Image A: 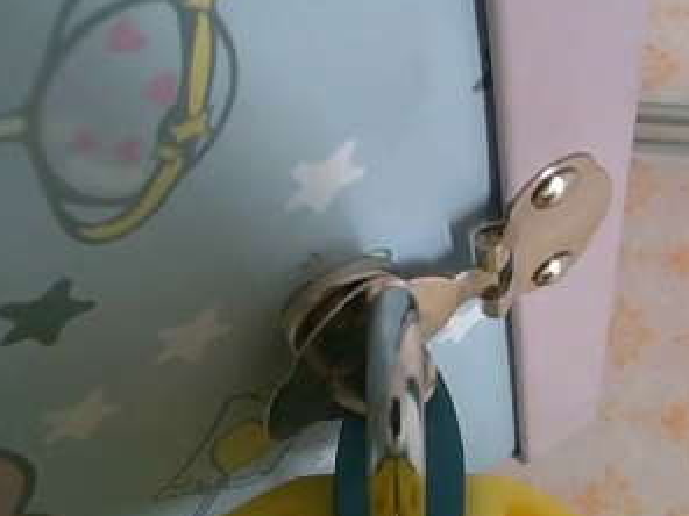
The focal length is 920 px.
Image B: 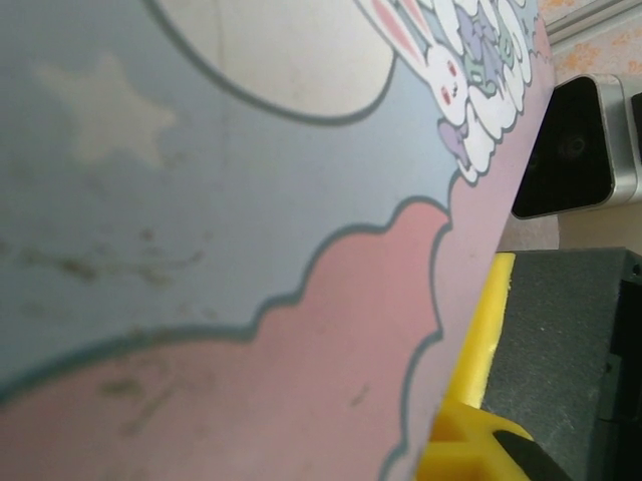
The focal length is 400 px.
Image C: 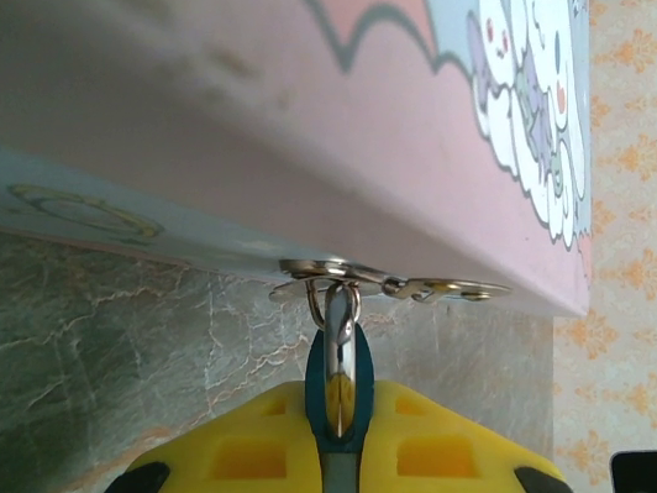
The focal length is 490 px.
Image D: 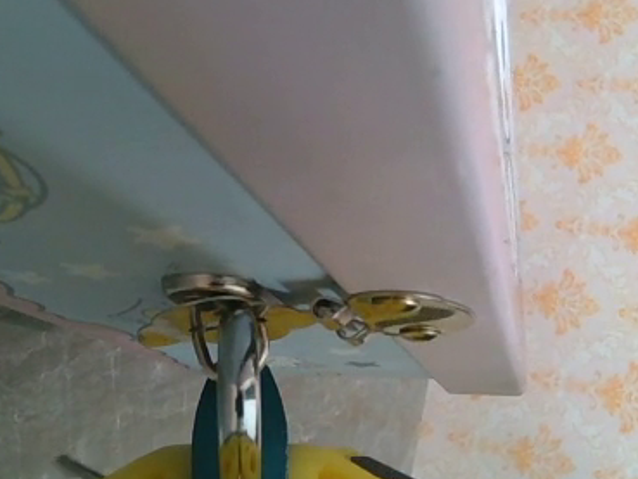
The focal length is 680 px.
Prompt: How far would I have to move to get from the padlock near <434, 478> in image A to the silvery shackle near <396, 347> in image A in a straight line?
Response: The padlock near <434, 478> in image A and the silvery shackle near <396, 347> in image A sit about 0.5 inches from each other.

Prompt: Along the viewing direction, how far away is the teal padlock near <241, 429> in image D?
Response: The teal padlock near <241, 429> in image D appears at a camera distance of 3.0 inches.

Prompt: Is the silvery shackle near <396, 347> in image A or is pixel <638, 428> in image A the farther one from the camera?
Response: Between the silvery shackle near <396, 347> in image A and pixel <638, 428> in image A, the greater distance from the camera belongs to pixel <638, 428> in image A.

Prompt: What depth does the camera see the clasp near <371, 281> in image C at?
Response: The depth of the clasp near <371, 281> in image C is 3.3 inches.

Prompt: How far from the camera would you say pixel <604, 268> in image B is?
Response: Seen from the camera, pixel <604, 268> in image B lies at a depth of 3.3 inches.

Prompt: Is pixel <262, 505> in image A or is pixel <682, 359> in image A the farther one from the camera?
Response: Of pixel <262, 505> in image A and pixel <682, 359> in image A, the one with the larger depth is pixel <682, 359> in image A.

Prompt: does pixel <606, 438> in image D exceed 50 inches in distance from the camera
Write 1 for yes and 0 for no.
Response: 0

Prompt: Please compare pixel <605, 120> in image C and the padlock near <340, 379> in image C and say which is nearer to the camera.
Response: Comparing pixel <605, 120> in image C and the padlock near <340, 379> in image C, the smaller distance from the camera belongs to the padlock near <340, 379> in image C.

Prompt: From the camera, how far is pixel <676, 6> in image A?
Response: Pixel <676, 6> in image A appears at a camera distance of 27.4 inches.

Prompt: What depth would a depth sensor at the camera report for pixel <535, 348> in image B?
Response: Pixel <535, 348> in image B appears at a camera distance of 3.0 inches.

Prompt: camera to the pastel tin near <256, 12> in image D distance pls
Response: From the lens, the pastel tin near <256, 12> in image D is about 1.6 inches away.

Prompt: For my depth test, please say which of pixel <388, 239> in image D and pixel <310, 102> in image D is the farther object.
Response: Of pixel <388, 239> in image D and pixel <310, 102> in image D, the one with the larger depth is pixel <388, 239> in image D.

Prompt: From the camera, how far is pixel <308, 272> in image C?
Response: From the lens, pixel <308, 272> in image C is about 3.2 inches away.

